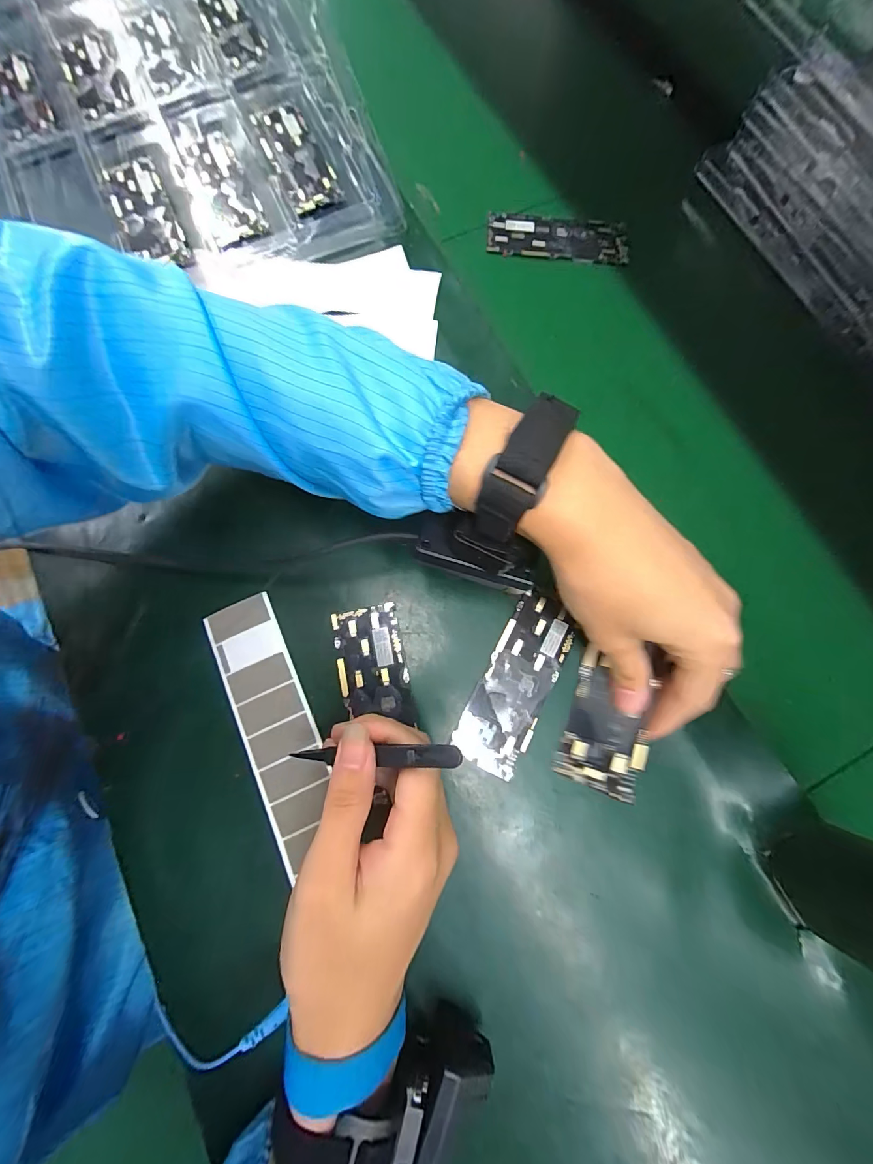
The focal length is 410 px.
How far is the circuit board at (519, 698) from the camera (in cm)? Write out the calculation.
Opposite edges: (558, 602), (476, 766)
Physical size ≈ 12.1 cm
Apparent size = sqrt((558 - 476)^2 + (766 - 602)^2) = 183 px
Distance from the camera = focal length * physical size / apparent size = 410 * 12.1 / 183 = 27.1 cm
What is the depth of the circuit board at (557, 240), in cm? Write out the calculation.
Opposite edges: (486, 233), (629, 247)
Physical size ≈ 12.9 cm
Apparent size = sqrt((629 - 486)^2 + (247 - 233)^2) = 144 px
Distance from the camera = focal length * physical size / apparent size = 410 * 12.9 / 144 = 36.7 cm
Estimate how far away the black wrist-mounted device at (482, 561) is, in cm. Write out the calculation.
Opposite edges: (419, 529), (536, 571)
Physical size ≈ 6.8 cm
Apparent size = sqrt((536 - 419)^2 + (571 - 529)^2) = 124 px
Distance from the camera = focal length * physical size / apparent size = 410 * 6.8 / 124 = 22.5 cm
